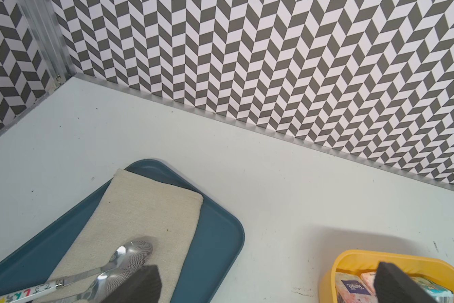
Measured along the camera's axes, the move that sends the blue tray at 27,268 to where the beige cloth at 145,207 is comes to 116 mm to the right, 50 mm up and 67 mm forward.
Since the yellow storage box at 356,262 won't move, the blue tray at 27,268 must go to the right in the image to meet it.
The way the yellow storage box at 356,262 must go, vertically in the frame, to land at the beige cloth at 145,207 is up.
